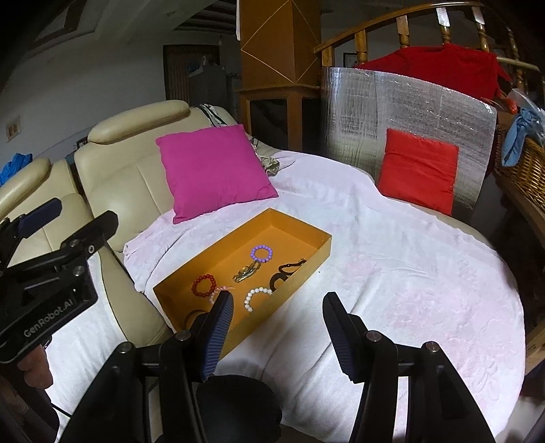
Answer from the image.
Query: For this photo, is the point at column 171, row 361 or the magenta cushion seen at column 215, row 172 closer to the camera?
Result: The point at column 171, row 361.
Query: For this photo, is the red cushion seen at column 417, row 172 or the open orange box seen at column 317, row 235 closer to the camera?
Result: The open orange box.
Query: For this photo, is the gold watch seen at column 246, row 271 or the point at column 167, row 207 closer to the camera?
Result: The gold watch seen at column 246, row 271.
